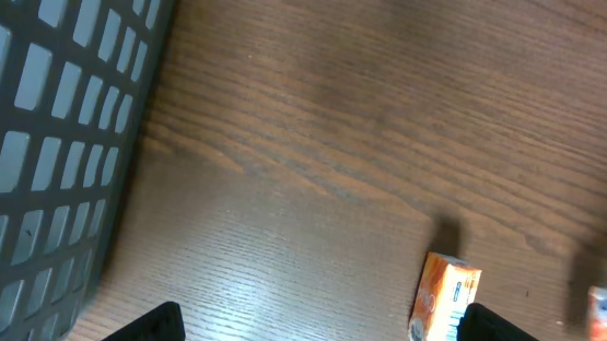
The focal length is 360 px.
gap between jaw tips and the small orange box @ 448,284 (millimeters)? 176
